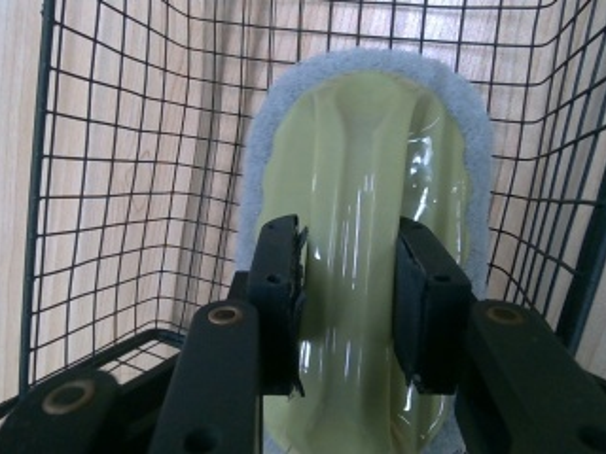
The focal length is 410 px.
> Distance from camera: which is greater, the point at (603, 337) or the point at (120, 364)?
The point at (120, 364).
> I need the actual distance from the point at (351, 362) to the point at (542, 142), not the on-screen one.
It comes to 11.4 cm.
> For the log: distance between the point at (474, 350) and the point at (120, 364)?
Approximately 21.1 cm.
> How much farther from the camera is the point at (167, 212) than the point at (542, 142)?
5.3 cm farther.
